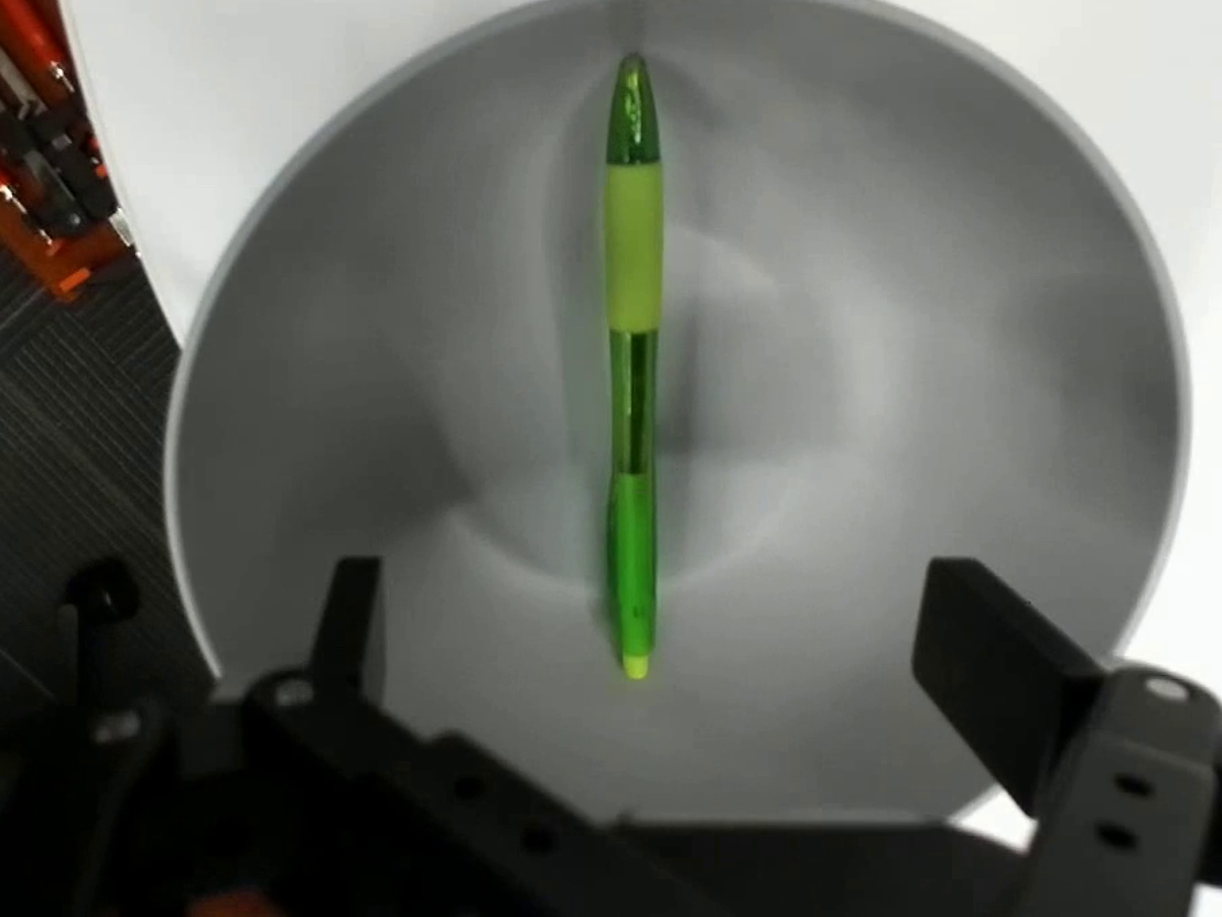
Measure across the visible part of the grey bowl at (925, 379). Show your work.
Actual size ≈ 17.0 cm
Edges: (173, 405), (1184, 405)
Size in pixels = 1184 − 173 = 1011 px
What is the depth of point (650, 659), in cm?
26.3
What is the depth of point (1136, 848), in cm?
8.3
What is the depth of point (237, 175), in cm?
21.1
